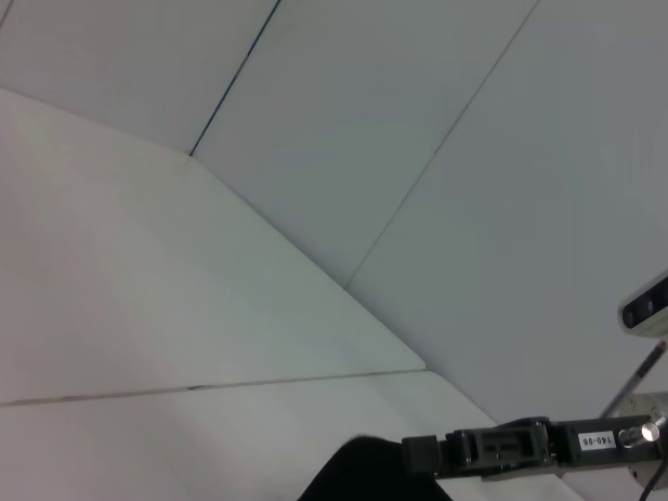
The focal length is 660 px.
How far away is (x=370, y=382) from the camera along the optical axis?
0.715 metres

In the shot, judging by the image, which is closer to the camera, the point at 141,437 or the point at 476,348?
the point at 141,437

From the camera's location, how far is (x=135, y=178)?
85.8cm

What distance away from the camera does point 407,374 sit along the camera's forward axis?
0.805 meters

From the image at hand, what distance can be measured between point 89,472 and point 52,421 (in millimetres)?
40

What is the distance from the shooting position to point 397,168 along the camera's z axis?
0.954m

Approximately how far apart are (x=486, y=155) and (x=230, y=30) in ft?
1.538

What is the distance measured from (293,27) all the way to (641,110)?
21.50 inches

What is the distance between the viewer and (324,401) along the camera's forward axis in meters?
0.608

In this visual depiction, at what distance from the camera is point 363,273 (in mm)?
966

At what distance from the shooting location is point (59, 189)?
67.9 centimetres

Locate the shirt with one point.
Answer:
(355, 479)

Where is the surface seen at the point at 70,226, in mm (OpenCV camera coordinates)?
(-245, -22, 618)

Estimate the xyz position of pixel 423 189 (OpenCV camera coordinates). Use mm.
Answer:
(127, -86, 931)

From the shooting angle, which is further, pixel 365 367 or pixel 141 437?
pixel 365 367

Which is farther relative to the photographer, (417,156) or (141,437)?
(417,156)

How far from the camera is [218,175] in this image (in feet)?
3.663

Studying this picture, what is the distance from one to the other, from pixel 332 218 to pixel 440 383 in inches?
11.86
